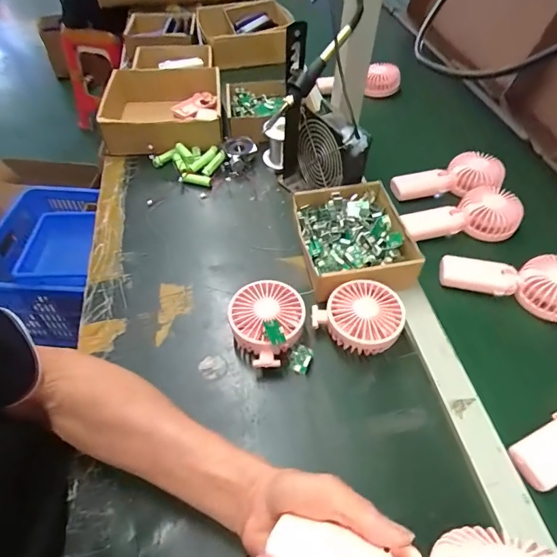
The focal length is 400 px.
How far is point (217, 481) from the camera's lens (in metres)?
0.313

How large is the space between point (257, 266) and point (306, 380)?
0.608 feet

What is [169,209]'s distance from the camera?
0.634 meters

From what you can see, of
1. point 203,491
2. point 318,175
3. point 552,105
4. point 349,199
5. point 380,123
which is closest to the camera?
point 203,491

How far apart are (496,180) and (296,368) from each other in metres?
0.444

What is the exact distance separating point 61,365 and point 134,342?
4.65 inches

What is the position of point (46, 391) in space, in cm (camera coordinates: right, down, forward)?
(-19.9, 9.7, 34.0)

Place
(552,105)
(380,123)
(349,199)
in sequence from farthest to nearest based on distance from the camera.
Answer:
1. (380,123)
2. (552,105)
3. (349,199)

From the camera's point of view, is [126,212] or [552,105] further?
[552,105]

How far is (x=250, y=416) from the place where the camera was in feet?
1.400

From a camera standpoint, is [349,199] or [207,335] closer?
[207,335]

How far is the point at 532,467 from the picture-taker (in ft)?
1.267

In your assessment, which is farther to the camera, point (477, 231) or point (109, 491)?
point (477, 231)

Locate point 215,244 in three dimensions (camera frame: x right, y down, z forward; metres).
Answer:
(-0.095, -0.052, 0.596)

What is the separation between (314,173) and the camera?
0.627 m

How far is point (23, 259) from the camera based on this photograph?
3.323ft

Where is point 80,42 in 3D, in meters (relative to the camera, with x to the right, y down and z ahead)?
(-0.792, -0.941, 1.581)

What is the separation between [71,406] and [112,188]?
1.377 ft

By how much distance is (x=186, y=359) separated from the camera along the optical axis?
0.465m

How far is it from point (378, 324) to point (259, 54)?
2.435 feet

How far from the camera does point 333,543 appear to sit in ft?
0.838

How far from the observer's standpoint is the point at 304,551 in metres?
0.251

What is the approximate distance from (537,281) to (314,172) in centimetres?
34.4
